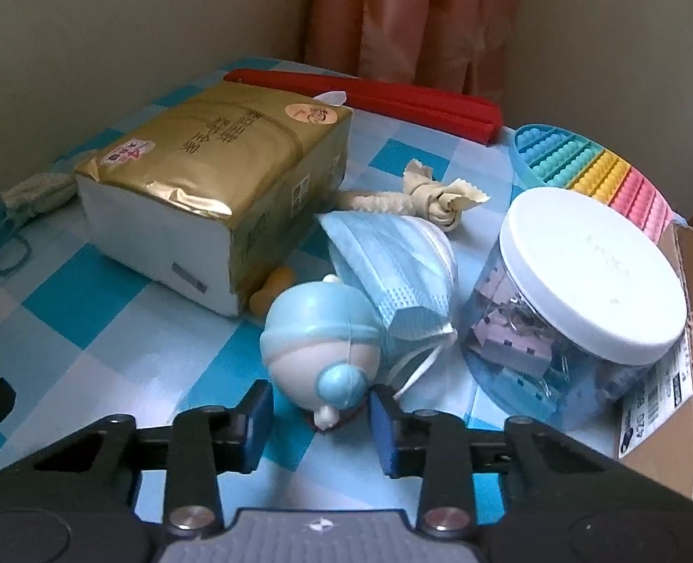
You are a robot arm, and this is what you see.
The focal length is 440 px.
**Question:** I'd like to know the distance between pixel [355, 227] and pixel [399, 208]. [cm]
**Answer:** around 5.7 centimetres

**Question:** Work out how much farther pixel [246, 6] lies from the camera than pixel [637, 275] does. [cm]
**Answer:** around 25.8 centimetres

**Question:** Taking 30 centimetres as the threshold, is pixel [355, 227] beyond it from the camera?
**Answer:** no

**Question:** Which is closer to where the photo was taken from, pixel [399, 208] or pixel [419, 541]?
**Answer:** pixel [419, 541]

